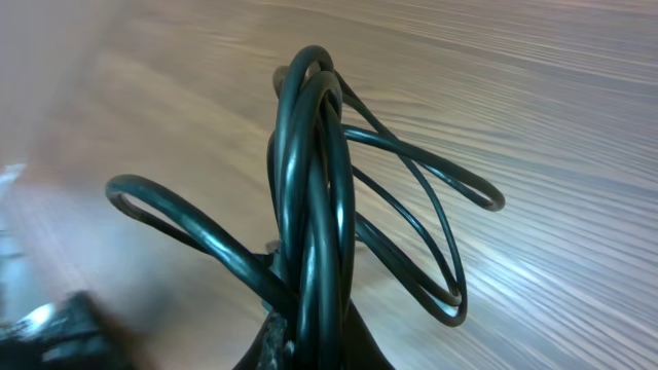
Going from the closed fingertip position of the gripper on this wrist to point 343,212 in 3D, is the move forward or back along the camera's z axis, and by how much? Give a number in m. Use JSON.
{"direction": "back", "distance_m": 0.027}

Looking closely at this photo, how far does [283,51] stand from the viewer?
1.764 ft

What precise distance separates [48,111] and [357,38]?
71.1 centimetres

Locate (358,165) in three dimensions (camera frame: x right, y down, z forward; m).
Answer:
(0.041, -0.022, 0.423)

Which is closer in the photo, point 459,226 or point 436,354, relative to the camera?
point 436,354

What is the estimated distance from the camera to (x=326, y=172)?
71mm

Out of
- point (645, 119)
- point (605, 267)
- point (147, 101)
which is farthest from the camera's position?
point (147, 101)

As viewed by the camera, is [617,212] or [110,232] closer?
[617,212]

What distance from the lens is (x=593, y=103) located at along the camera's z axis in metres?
0.345

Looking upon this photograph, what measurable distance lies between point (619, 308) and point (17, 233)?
0.936m

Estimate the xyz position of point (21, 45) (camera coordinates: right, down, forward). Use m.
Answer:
(-0.601, -0.271, 0.653)

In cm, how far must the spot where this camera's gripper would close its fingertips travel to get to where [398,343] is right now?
28.8

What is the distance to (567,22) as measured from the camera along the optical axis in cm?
38.3

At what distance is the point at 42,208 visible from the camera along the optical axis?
0.648 meters

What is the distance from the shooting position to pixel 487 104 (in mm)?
386

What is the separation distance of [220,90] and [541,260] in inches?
20.15

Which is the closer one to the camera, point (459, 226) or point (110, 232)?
point (459, 226)

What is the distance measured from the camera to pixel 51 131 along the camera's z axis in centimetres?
72.8

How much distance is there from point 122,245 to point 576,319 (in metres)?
0.600

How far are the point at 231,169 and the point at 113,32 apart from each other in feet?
1.805

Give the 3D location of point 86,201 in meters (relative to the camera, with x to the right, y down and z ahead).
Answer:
(-0.437, 0.034, 0.603)

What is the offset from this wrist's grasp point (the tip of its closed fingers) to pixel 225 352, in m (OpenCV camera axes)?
(-0.124, 0.173, 0.314)

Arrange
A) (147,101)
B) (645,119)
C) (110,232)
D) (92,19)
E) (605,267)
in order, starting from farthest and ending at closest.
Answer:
(92,19), (147,101), (110,232), (645,119), (605,267)

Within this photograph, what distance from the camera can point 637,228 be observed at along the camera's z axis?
29.9 cm

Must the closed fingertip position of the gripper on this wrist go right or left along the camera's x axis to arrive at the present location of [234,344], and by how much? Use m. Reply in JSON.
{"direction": "left", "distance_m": 0.112}

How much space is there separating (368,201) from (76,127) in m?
0.660

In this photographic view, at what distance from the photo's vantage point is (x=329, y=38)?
510 millimetres
